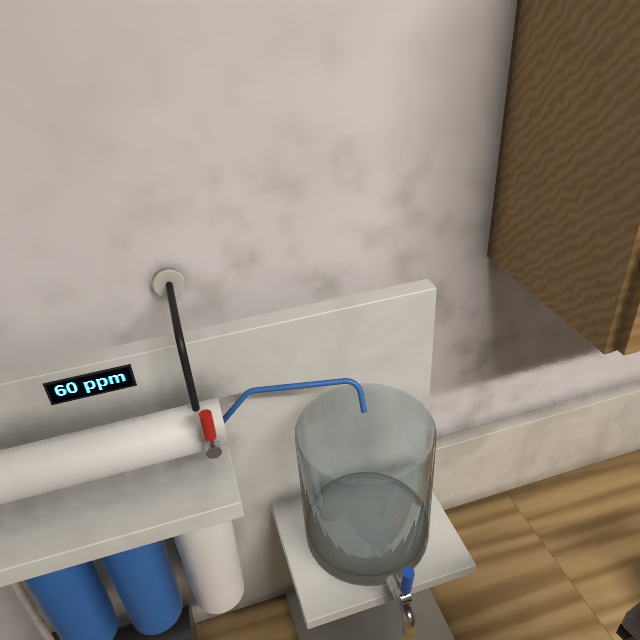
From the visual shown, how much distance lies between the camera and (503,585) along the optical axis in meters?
1.105

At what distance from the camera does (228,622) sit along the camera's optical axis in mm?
1076

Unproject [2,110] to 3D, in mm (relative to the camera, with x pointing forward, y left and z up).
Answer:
(637, 347, 229)

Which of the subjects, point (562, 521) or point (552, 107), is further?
point (562, 521)

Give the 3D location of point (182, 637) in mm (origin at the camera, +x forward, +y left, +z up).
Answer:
(960, 227, -523)

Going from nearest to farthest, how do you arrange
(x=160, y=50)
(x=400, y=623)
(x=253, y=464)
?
(x=160, y=50)
(x=253, y=464)
(x=400, y=623)

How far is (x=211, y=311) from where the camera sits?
2.792 feet

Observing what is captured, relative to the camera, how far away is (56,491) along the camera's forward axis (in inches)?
30.61

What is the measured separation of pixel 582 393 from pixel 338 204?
2.418ft

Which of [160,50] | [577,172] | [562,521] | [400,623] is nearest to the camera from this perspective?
[160,50]

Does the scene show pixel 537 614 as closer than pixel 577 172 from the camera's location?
No

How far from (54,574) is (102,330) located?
12.70 inches

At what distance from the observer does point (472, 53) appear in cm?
76.3

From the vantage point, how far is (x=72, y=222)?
0.724 meters

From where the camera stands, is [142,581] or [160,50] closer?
[160,50]

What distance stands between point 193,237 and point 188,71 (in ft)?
0.683

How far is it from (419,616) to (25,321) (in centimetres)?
83.0

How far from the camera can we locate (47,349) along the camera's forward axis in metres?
0.805

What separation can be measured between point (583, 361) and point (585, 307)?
0.480 meters

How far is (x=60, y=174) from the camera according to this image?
2.263 ft

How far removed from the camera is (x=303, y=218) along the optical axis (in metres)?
0.816

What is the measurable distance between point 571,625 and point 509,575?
0.129 meters

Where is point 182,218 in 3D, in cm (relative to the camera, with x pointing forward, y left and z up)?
(76.3, 18.0, 13.3)
